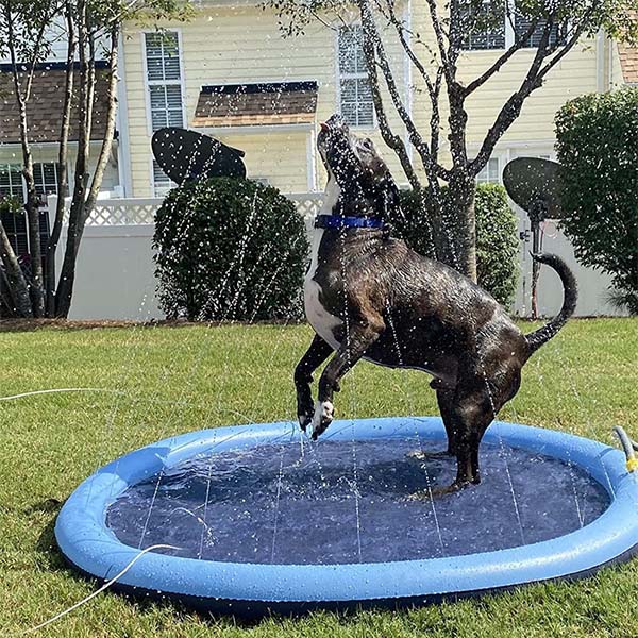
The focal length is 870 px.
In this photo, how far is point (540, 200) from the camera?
11289mm

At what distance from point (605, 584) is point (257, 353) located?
555 cm

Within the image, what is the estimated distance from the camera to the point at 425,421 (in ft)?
17.7

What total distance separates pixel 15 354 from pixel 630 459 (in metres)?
6.70

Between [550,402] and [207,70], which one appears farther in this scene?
[207,70]

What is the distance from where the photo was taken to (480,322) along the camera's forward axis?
3.98 m

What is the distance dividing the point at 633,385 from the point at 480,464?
9.40ft

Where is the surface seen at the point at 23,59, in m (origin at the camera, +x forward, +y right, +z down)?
(11.67, -3.95, -3.48)

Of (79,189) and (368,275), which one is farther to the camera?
(79,189)

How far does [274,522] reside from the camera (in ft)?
12.8

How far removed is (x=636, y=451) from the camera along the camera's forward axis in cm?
450

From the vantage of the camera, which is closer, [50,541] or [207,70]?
[50,541]

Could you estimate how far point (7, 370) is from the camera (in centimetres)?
828

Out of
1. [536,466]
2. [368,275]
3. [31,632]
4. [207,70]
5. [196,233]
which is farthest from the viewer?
[207,70]

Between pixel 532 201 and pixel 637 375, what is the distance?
451 centimetres

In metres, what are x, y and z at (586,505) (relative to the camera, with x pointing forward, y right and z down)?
(4.02, 1.23, 0.86)

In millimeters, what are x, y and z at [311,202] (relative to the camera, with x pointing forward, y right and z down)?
(11508, -105, -1537)

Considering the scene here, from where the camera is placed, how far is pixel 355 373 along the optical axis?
25.4 feet

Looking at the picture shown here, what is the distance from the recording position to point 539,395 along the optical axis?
22.5ft

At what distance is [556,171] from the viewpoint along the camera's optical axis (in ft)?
36.6

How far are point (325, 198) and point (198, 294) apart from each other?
6.92m

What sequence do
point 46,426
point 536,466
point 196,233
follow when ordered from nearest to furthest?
point 536,466, point 46,426, point 196,233

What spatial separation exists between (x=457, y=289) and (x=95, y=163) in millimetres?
15100
